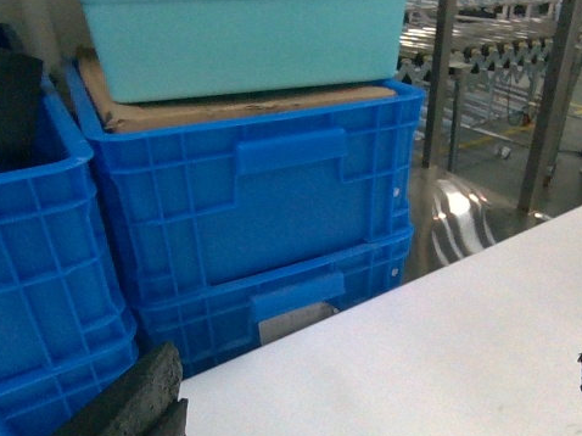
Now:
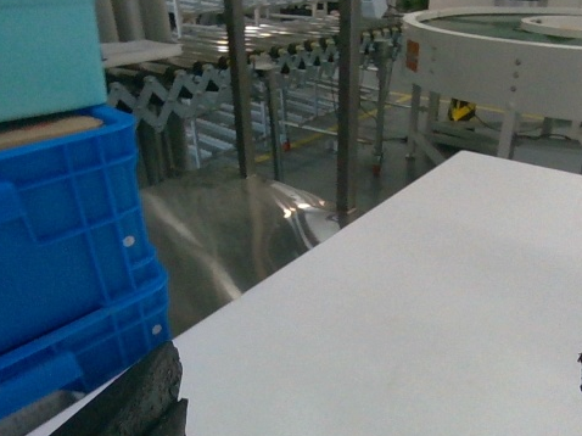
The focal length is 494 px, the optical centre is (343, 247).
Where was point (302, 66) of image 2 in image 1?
[492, 67]
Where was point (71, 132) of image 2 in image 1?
[375, 96]
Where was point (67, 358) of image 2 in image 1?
[338, 276]
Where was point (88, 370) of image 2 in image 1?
[347, 291]
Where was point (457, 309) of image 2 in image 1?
out of view
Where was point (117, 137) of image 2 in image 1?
[409, 104]
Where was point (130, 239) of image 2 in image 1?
[397, 190]
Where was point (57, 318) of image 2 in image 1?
[336, 244]
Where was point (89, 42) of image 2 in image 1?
[395, 26]
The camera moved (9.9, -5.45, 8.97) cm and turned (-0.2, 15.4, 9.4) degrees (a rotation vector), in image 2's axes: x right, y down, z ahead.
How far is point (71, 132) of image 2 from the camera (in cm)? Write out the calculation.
Same point in image 1: (375, 96)
Lens distortion: small
With the camera's turn undone = (375, 96) rotated by (0.2, -15.4, -9.4) degrees = (215, 98)
Parallax in x = 215 - 71 = 144 px
Pixels from centre = 215 - 343 = -128 px
Depth = (focal length × move right - pixels from centre × move ahead) / parallax = (494 × 9.9 - (-128) × 8.97) / 144 = (4890.6 - (-1148.16)) / 144 = 6038.76 / 144 = 41.9 cm
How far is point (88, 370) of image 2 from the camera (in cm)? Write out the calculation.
Same point in image 1: (347, 291)
Lens distortion: small
With the camera's turn undone = (347, 291) rotated by (0.2, -15.4, -9.4) degrees = (219, 301)
Parallax in x = 219 - 88 = 131 px
Pixels from centre = 219 - 343 = -124 px
Depth = (focal length × move right - pixels from centre × move ahead) / parallax = (494 × 9.9 - (-124) × 8.97) / 131 = (4890.6 - (-1112.28)) / 131 = 6002.88 / 131 = 45.8 cm
